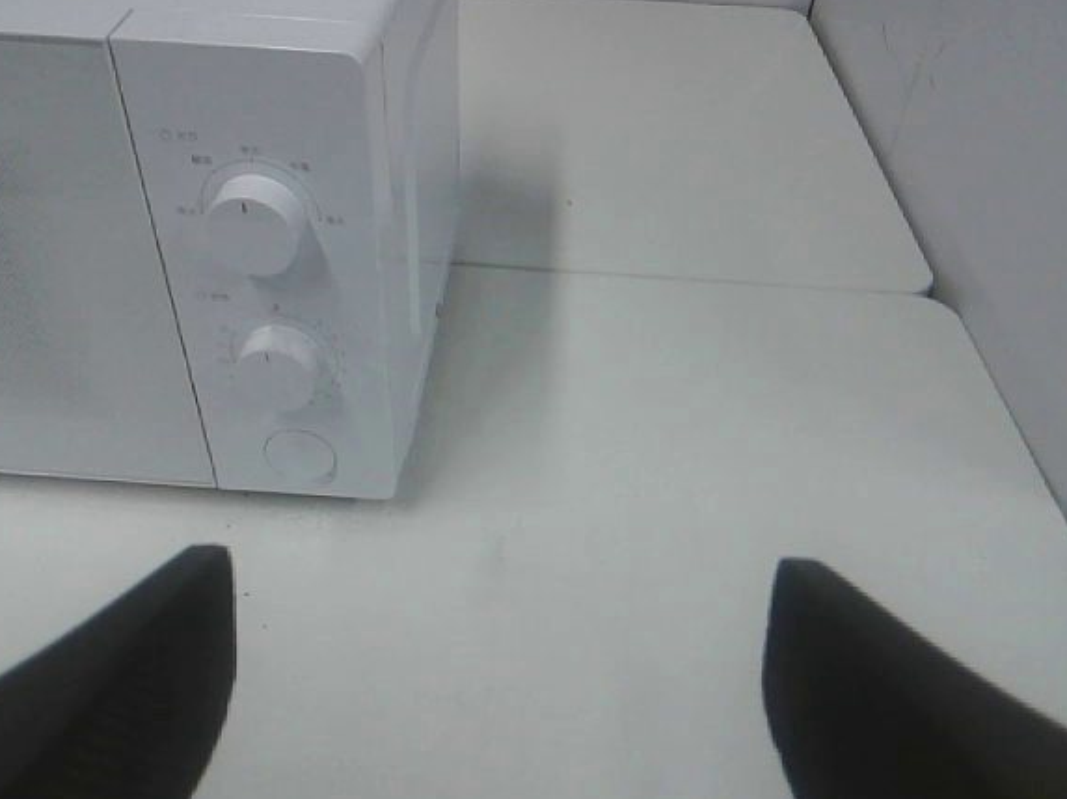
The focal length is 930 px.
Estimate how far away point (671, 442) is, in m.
0.536
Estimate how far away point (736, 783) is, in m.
0.386
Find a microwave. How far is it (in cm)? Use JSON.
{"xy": [185, 164], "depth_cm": 35.8}
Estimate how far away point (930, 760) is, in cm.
8.4
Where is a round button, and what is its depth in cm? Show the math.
Pixel: (300, 455)
Edge pixels: (267, 456), (336, 456)
Span in the image = 336 - 267 = 69 px
Physical span ≈ 3.4 cm
Distance from the camera = focal length * physical span / span in the image = 930 * 3.4 / 69 = 45.8 cm
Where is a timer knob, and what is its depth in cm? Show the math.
Pixel: (256, 222)
Edge pixels: (239, 270), (283, 182)
Span in the image = sqrt((283 - 239)^2 + (270 - 182)^2) = 98 px
Physical span ≈ 4.0 cm
Distance from the camera = focal length * physical span / span in the image = 930 * 4.0 / 98 = 38.0 cm
